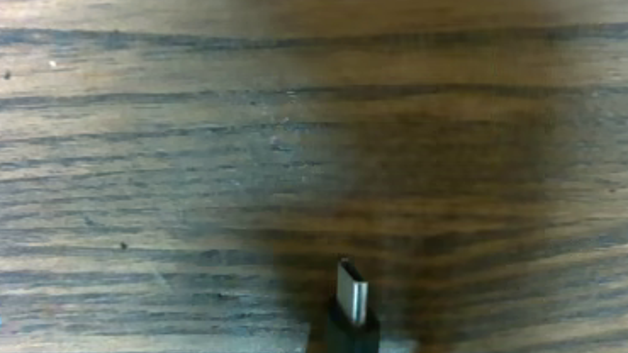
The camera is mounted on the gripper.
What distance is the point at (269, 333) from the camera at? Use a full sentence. The point at (269, 333) has a depth from the camera of 93 mm.
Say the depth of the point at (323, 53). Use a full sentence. Measured from the camera, the point at (323, 53) is 78 mm away.
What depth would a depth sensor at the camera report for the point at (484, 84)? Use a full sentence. The photo places the point at (484, 84) at a depth of 75 mm.
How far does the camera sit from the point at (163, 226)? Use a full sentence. The point at (163, 226) is at a depth of 90 mm.
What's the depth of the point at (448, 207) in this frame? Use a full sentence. The z-distance from the camera to the point at (448, 207) is 81 mm.
